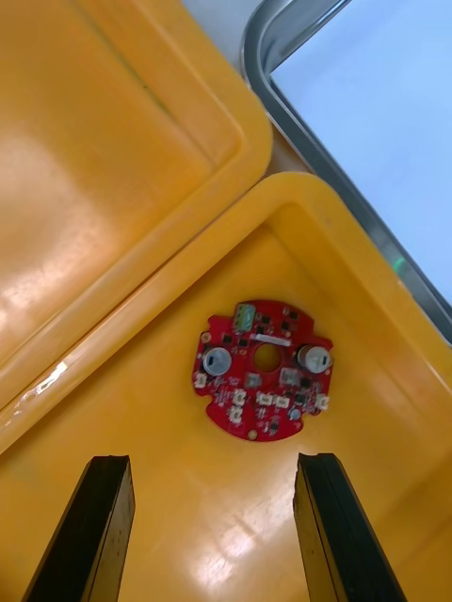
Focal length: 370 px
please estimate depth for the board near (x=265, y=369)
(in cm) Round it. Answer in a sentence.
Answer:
Looking through the camera, the board near (x=265, y=369) is about 24 cm away.
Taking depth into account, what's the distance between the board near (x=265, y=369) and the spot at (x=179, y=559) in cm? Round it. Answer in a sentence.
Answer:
Going straight from the board near (x=265, y=369) to the spot at (x=179, y=559) covers 15 cm.
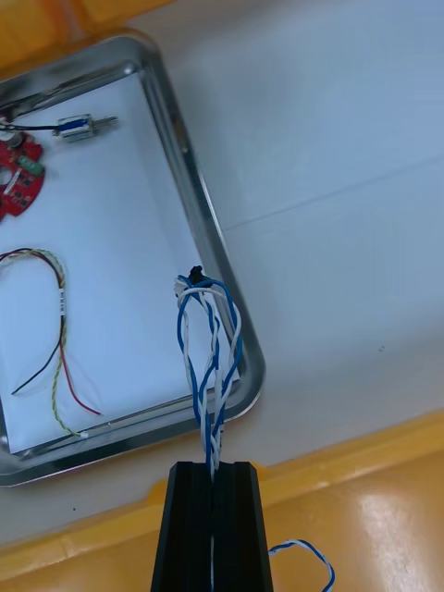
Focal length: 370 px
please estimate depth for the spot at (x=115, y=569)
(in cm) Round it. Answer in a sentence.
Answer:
Looking through the camera, the spot at (x=115, y=569) is about 31 cm away.
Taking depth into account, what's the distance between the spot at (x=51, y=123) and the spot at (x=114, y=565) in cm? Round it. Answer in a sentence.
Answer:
Going straight from the spot at (x=51, y=123) to the spot at (x=114, y=565) covers 40 cm.
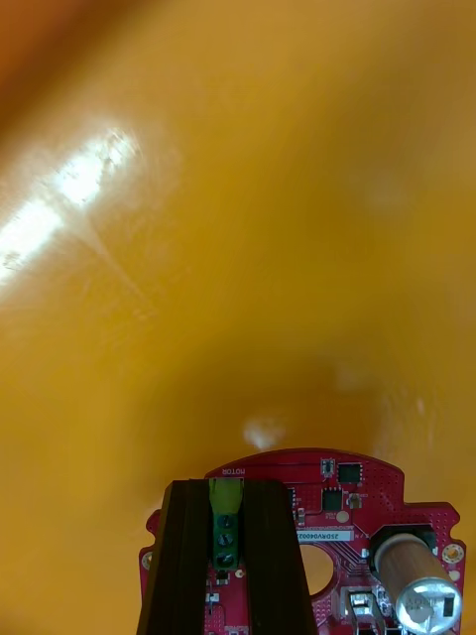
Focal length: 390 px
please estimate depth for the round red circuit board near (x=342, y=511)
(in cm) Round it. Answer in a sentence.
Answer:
Looking through the camera, the round red circuit board near (x=342, y=511) is about 11 cm away.
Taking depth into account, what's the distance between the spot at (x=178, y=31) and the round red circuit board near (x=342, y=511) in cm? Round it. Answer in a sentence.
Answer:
Going straight from the spot at (x=178, y=31) to the round red circuit board near (x=342, y=511) covers 13 cm.
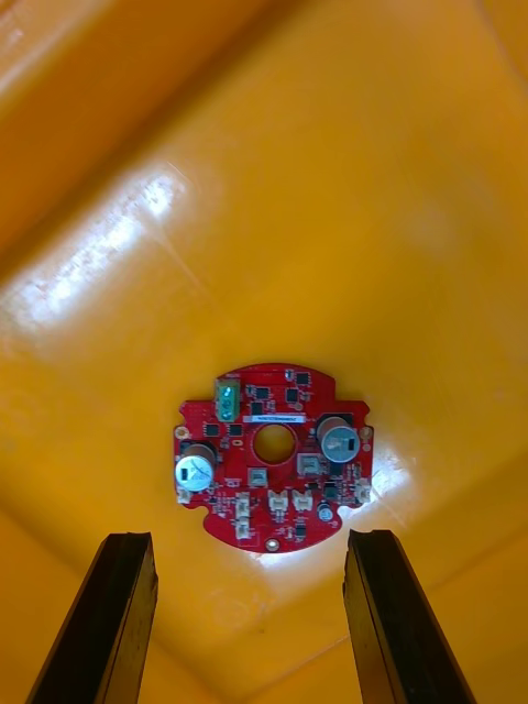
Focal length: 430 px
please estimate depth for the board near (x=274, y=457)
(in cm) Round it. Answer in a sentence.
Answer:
Looking through the camera, the board near (x=274, y=457) is about 20 cm away.
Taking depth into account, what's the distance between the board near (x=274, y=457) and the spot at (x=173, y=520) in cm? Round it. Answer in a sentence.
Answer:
Going straight from the board near (x=274, y=457) to the spot at (x=173, y=520) covers 6 cm.
